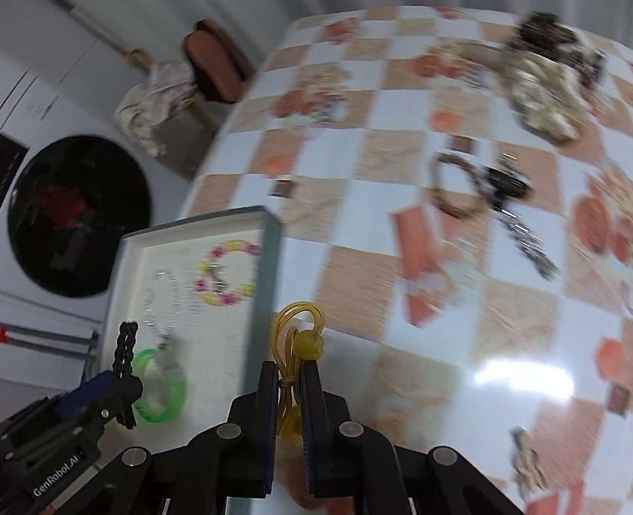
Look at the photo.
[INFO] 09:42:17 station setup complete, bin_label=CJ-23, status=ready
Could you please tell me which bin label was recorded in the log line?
CJ-23

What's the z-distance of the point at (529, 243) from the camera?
19.4cm

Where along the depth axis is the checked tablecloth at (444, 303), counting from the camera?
20.6cm

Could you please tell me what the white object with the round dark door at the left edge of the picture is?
It looks like a front-loading washing machine.

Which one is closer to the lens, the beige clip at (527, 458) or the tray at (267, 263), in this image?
the beige clip

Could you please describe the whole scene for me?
A black gripper holds a yellow hair tie above a table covered with a checked, patterned cloth. A shallow box with bracelets and other accessories sits on the left, and more hair accessories lie across the table. A white appliance with a round dark door stands in the background.

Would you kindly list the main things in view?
There are black gripper jaws, a yellow hair tie, a shallow box with bracelets, a checked tablecloth, several hair accessories, a white appliance and a chair.

